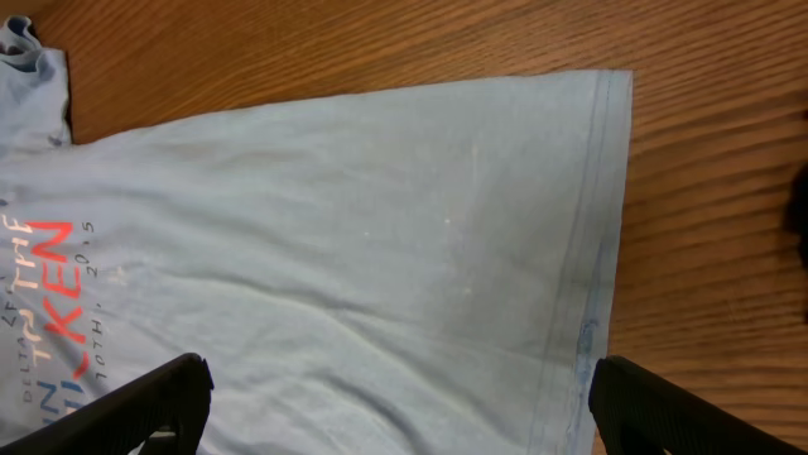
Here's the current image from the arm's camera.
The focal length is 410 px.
**Question:** Robot, how far forward along the gripper's axis is the T-shirt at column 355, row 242 from your fingertips? (Unit: cm) Round it.
**Answer:** 18 centimetres.

**Question:** Should the jaws be shifted right to match up with the T-shirt? (Y/N)
**Answer:** N.

